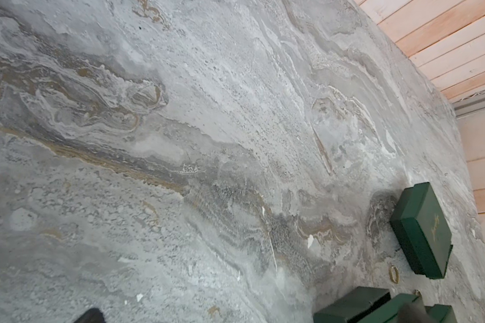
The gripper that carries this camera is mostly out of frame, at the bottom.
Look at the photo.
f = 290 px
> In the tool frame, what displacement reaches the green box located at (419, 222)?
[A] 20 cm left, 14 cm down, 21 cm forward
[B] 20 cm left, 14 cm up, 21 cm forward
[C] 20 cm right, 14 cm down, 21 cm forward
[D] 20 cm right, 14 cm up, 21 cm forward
C
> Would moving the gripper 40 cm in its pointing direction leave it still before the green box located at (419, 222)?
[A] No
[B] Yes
A
